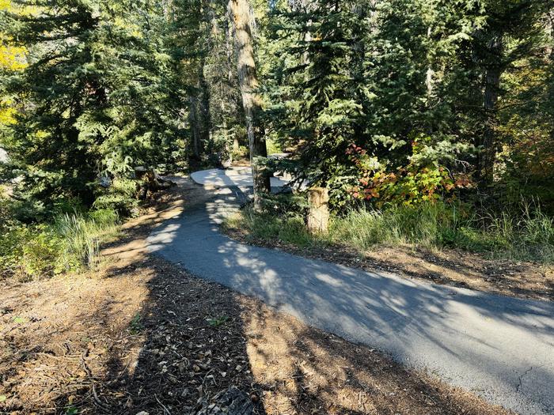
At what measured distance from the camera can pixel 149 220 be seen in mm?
12680

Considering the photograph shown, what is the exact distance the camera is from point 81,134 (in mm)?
10625

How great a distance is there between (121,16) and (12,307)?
10925mm

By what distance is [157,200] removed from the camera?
1678 cm

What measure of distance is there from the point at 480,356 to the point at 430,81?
20.8 feet

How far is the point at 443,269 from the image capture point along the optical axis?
16.3ft

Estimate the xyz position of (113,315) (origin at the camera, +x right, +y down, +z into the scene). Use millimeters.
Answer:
(-2001, 1318, 3922)

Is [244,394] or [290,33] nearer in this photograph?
[244,394]

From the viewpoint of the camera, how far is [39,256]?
5.84m

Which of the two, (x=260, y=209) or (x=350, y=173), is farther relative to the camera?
(x=260, y=209)

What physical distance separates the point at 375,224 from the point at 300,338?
13.3 ft

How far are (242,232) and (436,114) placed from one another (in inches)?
214

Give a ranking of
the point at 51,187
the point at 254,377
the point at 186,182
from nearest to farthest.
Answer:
the point at 254,377 → the point at 51,187 → the point at 186,182

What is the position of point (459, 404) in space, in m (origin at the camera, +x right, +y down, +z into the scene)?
(1.39, 1.50, 2.44)

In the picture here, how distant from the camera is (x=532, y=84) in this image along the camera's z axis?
1198 centimetres

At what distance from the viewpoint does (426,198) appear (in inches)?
273

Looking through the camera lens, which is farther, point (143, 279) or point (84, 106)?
point (84, 106)

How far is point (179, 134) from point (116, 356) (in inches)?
470

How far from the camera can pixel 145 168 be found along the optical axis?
14.3m

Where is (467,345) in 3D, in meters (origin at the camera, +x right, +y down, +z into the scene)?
(1.84, 1.34, 3.09)

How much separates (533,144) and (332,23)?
5209 mm

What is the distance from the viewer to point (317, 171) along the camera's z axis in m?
8.11

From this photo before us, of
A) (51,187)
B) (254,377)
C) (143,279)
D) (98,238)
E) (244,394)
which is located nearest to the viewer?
(244,394)
